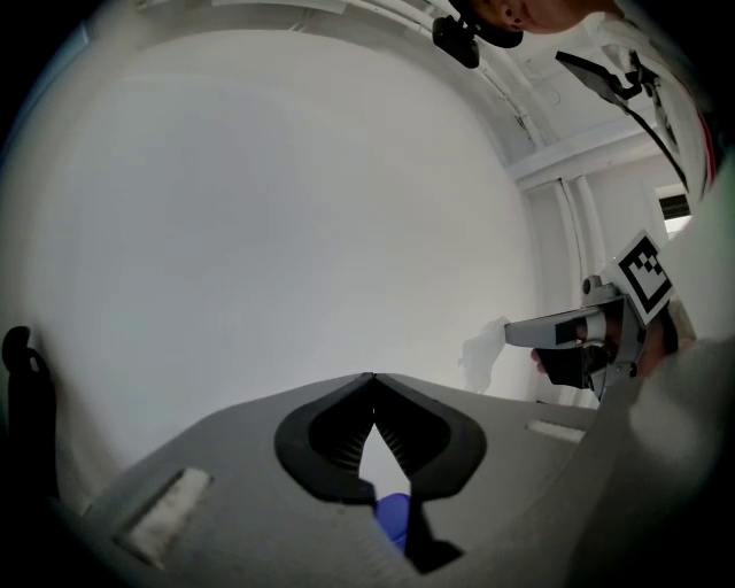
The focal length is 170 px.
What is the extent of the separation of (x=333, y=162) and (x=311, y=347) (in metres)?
0.462

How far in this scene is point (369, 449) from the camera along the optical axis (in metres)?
0.362

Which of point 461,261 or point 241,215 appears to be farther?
point 461,261

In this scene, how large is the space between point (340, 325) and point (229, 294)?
9.71 inches

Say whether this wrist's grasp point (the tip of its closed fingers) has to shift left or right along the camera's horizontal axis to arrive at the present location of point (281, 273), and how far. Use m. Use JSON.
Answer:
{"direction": "left", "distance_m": 0.189}

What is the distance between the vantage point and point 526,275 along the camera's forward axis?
0.878 metres

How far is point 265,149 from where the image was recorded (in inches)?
12.44

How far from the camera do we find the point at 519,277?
2.674 feet

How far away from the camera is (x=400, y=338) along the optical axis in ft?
1.494

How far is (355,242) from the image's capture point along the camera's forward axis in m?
0.409

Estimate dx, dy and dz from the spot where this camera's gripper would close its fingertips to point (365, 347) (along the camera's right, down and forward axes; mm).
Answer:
(-15, 87, 304)

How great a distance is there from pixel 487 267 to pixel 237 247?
847 mm

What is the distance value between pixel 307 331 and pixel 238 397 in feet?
0.718

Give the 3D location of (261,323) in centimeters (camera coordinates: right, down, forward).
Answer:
(-21.9, 6.7, 31.9)

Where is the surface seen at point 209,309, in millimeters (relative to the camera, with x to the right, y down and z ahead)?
(-318, 38, 274)

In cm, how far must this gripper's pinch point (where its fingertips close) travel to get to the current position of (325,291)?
29.1

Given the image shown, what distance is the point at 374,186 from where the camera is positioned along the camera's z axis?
436 millimetres

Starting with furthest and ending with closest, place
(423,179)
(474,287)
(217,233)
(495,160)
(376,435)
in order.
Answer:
(495,160) > (474,287) > (423,179) > (376,435) > (217,233)

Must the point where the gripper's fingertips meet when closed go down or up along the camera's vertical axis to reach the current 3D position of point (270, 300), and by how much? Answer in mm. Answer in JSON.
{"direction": "up", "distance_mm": 33}

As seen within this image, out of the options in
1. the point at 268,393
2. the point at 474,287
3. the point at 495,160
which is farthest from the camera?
the point at 495,160

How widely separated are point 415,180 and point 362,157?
18.6 centimetres

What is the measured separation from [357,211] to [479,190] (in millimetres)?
671

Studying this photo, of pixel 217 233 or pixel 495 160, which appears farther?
pixel 495 160

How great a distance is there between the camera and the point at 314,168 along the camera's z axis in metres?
0.367

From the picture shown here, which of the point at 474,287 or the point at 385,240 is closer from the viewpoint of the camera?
the point at 385,240

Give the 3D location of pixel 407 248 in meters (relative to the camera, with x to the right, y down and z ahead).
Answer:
(0.108, -0.118, 0.471)

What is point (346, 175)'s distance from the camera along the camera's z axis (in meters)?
0.401
